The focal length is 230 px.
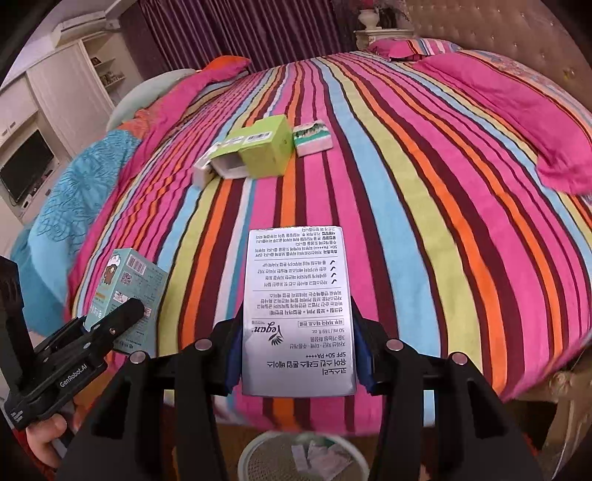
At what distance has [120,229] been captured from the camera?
36.8 centimetres

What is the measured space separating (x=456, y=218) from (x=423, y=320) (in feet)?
0.360

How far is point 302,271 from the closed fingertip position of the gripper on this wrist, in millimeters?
38

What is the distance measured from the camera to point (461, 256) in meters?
0.161

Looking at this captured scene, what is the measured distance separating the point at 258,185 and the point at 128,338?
239 millimetres

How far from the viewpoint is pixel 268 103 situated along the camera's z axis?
0.523 meters

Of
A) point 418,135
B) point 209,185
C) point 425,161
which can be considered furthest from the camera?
point 209,185

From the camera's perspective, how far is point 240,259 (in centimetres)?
22.6

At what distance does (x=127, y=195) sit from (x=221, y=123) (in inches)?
12.60

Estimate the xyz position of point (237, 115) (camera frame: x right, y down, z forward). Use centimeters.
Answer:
(-16.9, -35.3, 53.2)

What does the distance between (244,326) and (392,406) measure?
6.7 cm

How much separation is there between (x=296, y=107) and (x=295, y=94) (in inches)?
5.10

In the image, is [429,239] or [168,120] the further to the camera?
[168,120]

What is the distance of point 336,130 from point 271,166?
0.136 meters

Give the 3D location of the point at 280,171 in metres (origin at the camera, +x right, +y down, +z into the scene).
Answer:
(-0.025, -0.096, 0.288)

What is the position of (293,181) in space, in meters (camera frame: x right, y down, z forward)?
(-0.007, -0.080, 0.279)

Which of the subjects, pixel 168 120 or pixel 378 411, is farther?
pixel 168 120

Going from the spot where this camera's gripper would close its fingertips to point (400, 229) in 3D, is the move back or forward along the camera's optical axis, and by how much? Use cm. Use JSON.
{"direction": "forward", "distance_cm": 6.6}

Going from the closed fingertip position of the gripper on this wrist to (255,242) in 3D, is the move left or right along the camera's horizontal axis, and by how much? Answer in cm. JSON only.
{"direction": "left", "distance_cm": 2.3}

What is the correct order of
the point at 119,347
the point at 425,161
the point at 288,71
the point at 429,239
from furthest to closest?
the point at 288,71 → the point at 425,161 → the point at 429,239 → the point at 119,347

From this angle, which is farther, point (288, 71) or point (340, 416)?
point (288, 71)

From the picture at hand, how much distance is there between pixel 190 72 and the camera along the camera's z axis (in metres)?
0.801

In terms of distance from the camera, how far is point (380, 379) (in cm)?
6.2

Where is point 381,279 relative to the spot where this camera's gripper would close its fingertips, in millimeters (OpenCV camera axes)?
(65, -8, 45)

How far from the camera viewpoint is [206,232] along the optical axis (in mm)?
268

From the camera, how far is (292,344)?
86 mm

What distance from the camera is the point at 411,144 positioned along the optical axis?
267 millimetres
